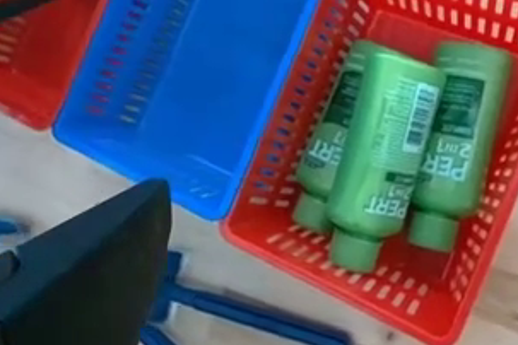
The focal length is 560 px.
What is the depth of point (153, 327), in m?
0.31
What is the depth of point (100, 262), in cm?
7.8
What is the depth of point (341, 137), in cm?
27.1
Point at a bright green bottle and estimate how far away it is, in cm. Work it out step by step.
Position in the image: (315, 173)
Edge pixels: (306, 226), (361, 39)
Size in the image = √((361 − 306)² + (226 − 39)²) = 195 px
True size ≈ 9.6 cm
Distance from the camera = focal length × true size / size in the image = 560 × 9.6 / 195 = 27.6 cm
